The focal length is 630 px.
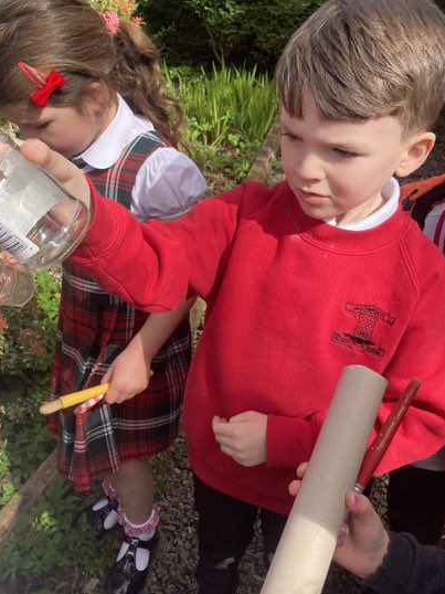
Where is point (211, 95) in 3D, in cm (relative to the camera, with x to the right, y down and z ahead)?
(-9, -158, 485)

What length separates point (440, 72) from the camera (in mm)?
1277

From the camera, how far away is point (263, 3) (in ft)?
18.0

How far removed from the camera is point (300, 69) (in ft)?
4.10

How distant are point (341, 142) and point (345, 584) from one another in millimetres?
1960

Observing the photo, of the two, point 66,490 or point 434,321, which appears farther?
point 66,490

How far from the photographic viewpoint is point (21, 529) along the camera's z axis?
245 centimetres

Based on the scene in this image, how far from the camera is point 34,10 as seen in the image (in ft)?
5.90

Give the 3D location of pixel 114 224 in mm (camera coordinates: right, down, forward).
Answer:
(-220, -147, 1265)

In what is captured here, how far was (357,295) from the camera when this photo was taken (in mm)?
1410

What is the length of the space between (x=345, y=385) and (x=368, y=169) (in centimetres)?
46

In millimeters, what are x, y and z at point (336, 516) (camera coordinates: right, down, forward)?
(182, 351, 1028)

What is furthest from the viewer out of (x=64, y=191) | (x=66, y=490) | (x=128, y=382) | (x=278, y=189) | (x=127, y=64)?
(x=66, y=490)

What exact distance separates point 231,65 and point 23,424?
163 inches

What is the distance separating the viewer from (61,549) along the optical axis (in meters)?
2.49

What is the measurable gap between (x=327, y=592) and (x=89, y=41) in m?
2.20

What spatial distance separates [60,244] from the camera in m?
1.26

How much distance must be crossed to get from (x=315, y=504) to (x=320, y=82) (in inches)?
30.6

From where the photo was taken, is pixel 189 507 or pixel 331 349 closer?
pixel 331 349

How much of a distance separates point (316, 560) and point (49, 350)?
2.16 meters

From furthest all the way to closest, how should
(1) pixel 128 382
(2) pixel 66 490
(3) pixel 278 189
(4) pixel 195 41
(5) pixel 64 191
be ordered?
(4) pixel 195 41, (2) pixel 66 490, (1) pixel 128 382, (3) pixel 278 189, (5) pixel 64 191

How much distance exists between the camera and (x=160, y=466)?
289 cm
